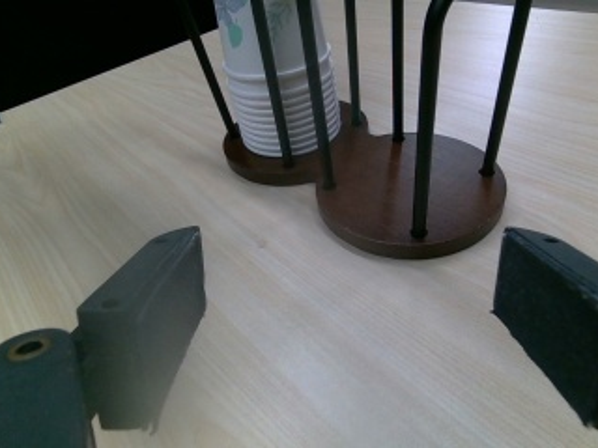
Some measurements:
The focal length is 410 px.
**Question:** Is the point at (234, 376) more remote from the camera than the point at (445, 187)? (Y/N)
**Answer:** N

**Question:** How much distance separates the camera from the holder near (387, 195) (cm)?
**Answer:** Roughly 22.6 centimetres from the viewpoint.

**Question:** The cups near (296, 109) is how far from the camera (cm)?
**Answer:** Estimated at 25.2 centimetres.

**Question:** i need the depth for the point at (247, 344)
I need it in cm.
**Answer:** Around 18.3 centimetres.

